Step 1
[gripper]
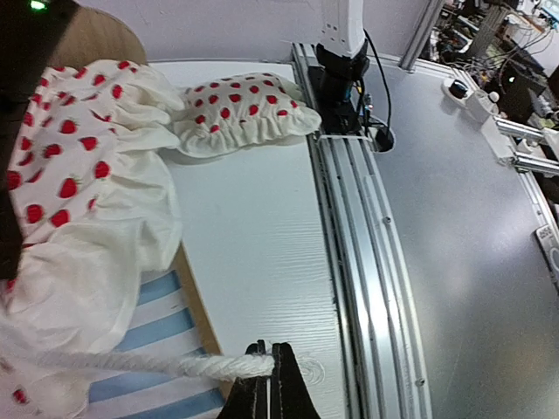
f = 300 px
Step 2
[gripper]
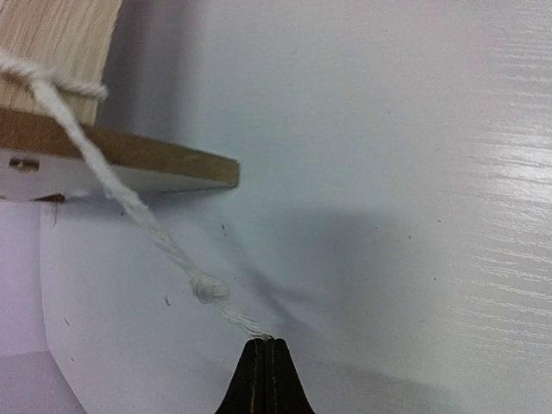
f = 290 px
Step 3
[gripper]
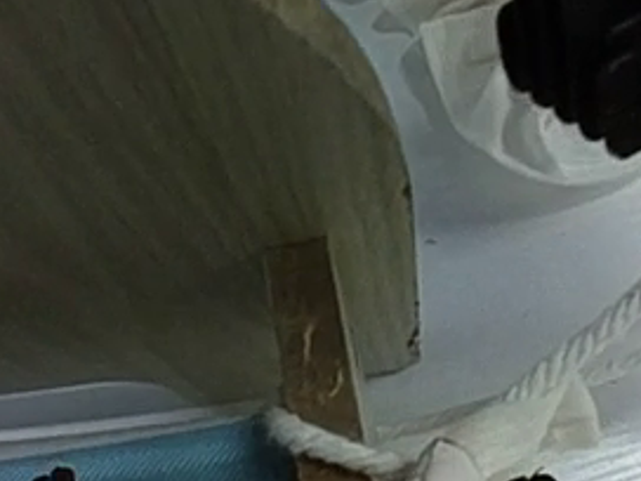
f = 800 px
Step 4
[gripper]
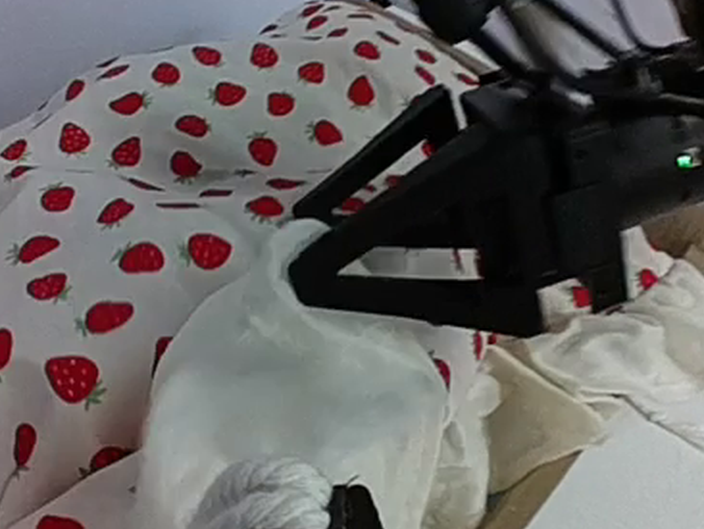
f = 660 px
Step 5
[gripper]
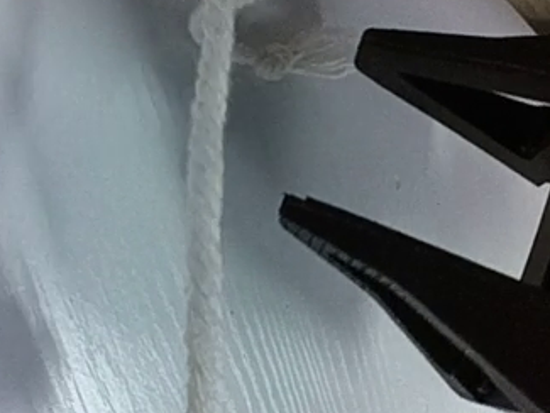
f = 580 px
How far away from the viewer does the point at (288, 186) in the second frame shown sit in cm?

13.3 cm

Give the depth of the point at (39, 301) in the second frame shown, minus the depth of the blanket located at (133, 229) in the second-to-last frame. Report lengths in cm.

20.0 cm

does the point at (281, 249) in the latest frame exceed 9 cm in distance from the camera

Yep

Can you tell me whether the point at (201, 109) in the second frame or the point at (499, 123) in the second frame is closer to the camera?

The point at (499, 123) in the second frame

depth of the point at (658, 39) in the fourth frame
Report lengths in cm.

68.1 cm

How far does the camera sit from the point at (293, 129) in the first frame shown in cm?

48.7 cm

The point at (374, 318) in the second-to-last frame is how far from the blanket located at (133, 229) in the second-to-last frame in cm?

10.9 cm

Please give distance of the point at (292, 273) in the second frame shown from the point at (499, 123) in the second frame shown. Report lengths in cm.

10.6 cm

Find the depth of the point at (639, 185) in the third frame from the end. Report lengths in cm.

27.5 cm

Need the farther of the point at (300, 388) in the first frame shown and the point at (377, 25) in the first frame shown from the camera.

The point at (377, 25) in the first frame shown

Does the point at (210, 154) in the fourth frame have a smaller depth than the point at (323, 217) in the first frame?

Yep

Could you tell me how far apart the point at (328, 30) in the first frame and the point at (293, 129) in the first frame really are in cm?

17.5 cm

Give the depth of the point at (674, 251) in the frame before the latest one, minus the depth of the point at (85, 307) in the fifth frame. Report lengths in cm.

27.8 cm

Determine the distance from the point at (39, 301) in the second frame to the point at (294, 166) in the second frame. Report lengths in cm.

62.2 cm

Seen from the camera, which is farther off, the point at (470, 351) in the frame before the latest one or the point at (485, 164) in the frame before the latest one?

The point at (470, 351) in the frame before the latest one

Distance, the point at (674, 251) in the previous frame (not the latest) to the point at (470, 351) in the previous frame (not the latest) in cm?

24.6 cm

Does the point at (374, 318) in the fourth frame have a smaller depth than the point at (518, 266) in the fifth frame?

Yep

